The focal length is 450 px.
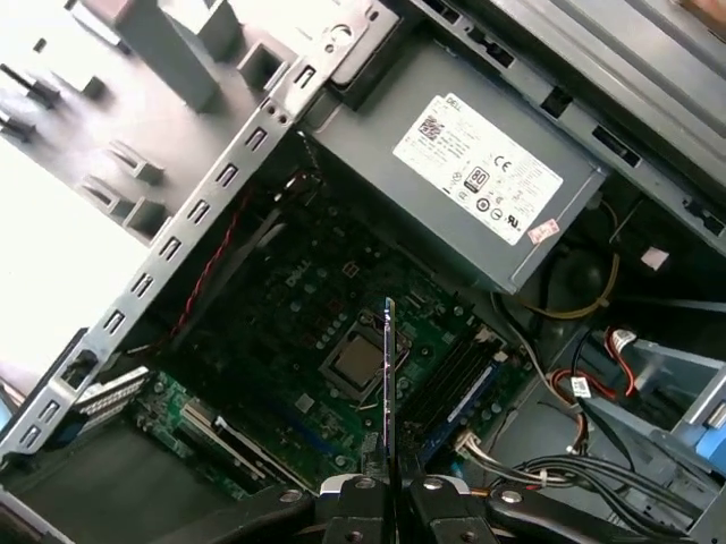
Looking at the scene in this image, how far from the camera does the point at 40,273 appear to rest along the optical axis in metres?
0.38

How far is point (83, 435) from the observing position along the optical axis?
12.22 inches

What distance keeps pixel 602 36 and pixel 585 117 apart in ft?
0.12

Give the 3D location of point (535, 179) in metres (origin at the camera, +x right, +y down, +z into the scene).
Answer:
(0.088, -0.050, 0.225)

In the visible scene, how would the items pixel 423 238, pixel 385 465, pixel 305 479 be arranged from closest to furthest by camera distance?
pixel 385 465, pixel 423 238, pixel 305 479

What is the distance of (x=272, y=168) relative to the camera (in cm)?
24.0

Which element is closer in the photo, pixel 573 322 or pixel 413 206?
pixel 413 206

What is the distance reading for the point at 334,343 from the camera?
36.6 cm

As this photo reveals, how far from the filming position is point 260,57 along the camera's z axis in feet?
1.14

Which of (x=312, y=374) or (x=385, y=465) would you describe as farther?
(x=312, y=374)

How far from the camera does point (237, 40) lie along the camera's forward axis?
37.7 centimetres

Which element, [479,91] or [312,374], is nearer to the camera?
[479,91]

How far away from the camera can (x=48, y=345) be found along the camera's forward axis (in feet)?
1.26

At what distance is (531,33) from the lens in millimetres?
210

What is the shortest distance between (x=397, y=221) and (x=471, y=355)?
0.445ft

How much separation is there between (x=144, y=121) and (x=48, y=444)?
0.26m

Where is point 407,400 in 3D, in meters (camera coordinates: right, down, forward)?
(0.038, 0.100, 0.366)

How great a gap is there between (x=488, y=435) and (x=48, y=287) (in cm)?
39.6

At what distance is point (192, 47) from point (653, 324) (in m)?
0.41

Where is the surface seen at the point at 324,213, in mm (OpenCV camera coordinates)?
(-30, -53, 368)

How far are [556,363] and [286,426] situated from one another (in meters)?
0.23

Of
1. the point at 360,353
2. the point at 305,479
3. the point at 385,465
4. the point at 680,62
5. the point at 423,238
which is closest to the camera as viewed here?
the point at 385,465

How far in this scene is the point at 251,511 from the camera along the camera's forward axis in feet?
0.31
